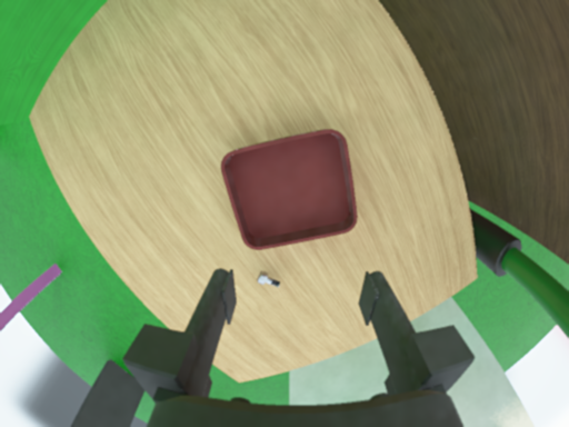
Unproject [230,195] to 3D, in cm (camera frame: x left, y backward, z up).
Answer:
(6.2, -26.1, 2.1)

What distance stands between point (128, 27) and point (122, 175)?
22.5cm

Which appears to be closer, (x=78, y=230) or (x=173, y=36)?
(x=173, y=36)

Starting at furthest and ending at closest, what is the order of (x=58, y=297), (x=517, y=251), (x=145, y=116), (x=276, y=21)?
(x=58, y=297), (x=517, y=251), (x=145, y=116), (x=276, y=21)

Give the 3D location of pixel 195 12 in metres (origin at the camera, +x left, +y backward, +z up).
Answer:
(0.114, -0.202, 0.256)

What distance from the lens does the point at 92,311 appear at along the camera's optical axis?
128.3cm

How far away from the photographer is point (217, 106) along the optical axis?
0.820 ft

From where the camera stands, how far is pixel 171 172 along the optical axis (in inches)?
11.02

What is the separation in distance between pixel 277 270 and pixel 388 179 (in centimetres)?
20.0

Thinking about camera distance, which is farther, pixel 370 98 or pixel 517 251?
pixel 517 251

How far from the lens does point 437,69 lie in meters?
0.373

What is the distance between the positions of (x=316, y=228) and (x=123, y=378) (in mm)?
2670

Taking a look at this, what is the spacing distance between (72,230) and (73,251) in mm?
177

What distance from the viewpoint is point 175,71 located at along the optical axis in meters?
0.232

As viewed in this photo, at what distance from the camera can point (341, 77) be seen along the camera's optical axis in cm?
23.5

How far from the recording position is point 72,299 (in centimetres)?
126.1

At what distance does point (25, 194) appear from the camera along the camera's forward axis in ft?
3.058
